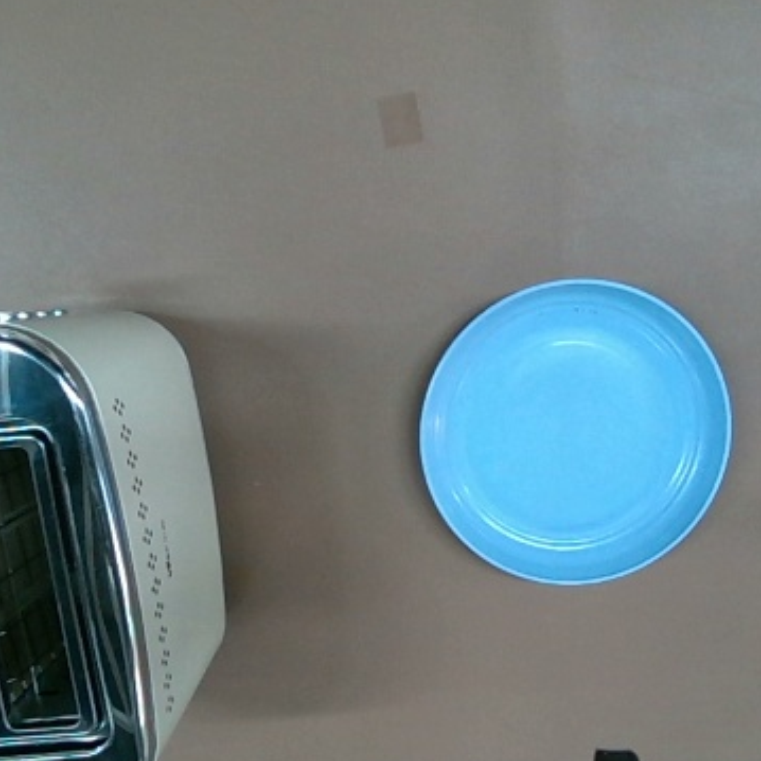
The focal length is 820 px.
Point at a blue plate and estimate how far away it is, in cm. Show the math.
Pixel: (577, 408)
Endpoints: (420, 432), (730, 432)
Size in the image = 730 - 420 = 310 px
Actual size ≈ 20.0 cm
Depth = focal length × actual size / size in the image = 820 × 20.0 / 310 = 52.9 cm
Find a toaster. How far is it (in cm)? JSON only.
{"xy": [49, 427], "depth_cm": 36.3}
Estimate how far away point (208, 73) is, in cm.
50.2
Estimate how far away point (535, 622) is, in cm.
57.7
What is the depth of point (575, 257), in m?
0.525
